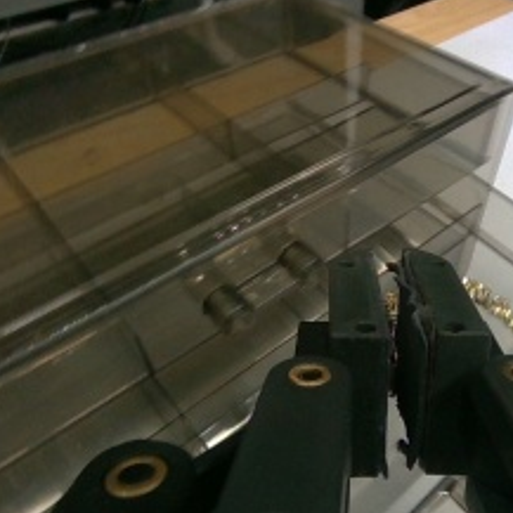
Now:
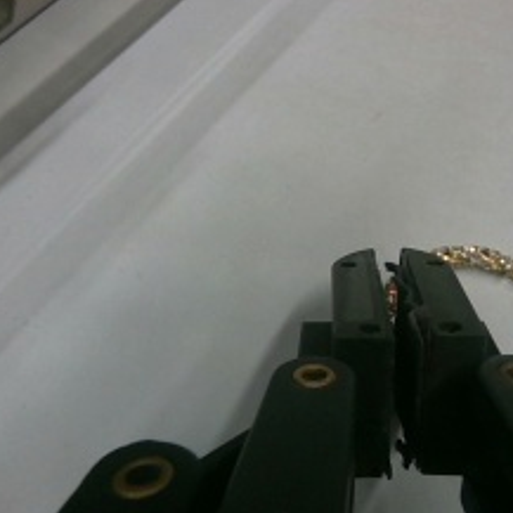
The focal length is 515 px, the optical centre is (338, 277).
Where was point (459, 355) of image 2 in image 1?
on the gripper
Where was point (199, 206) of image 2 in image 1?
out of view
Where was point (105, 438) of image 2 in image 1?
out of view
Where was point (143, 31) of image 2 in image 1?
hidden
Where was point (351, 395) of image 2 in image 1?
on the gripper
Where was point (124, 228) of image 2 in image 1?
out of view
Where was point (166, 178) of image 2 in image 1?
out of view
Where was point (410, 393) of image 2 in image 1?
on the gripper
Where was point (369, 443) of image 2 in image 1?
on the gripper
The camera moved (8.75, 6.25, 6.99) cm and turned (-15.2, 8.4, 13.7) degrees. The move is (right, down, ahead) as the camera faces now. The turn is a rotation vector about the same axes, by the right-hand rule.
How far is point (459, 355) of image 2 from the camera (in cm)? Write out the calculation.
Same point in image 1: it moves with the camera, so can't triangulate
Depth by eye ≈ 7.5 cm
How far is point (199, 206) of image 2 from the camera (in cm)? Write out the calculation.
Same point in image 1: out of view, so can't triangulate
Depth by eye ≈ 12.7 cm
